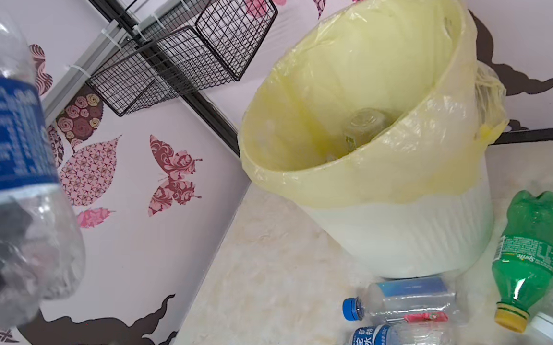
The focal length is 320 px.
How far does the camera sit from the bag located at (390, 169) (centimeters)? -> Its depth is about 26.3cm.
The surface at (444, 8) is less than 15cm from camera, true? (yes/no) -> No
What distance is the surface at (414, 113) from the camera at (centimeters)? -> Close to 25.1cm.
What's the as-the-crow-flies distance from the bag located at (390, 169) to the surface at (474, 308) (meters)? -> approx 0.279m
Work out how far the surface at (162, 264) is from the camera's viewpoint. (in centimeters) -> I'd estimate 76.8cm.
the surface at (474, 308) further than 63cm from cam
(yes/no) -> No
